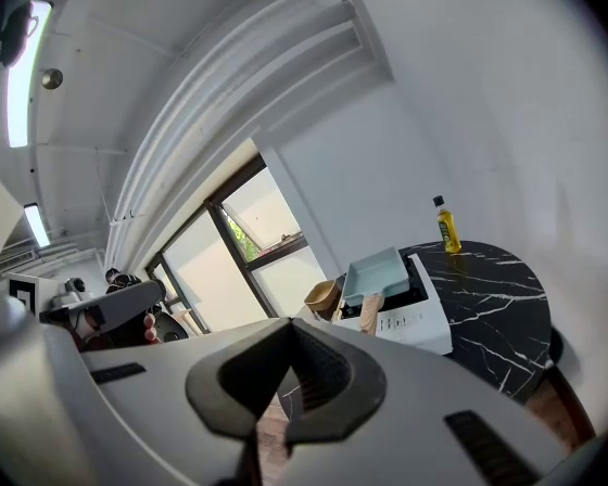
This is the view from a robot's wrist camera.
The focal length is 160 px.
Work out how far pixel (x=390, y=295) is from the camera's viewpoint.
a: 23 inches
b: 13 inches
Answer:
b
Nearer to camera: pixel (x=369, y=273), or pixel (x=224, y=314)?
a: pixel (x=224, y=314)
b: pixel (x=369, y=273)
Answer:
b
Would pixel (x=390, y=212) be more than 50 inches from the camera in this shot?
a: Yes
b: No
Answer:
b
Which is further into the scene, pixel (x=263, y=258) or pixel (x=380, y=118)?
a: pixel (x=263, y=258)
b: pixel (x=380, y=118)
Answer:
a
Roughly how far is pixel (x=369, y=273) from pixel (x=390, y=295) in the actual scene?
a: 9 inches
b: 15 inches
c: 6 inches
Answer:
c
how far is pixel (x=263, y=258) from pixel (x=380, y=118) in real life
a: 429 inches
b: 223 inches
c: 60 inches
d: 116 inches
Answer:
c
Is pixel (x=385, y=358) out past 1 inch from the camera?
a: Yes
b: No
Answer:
a
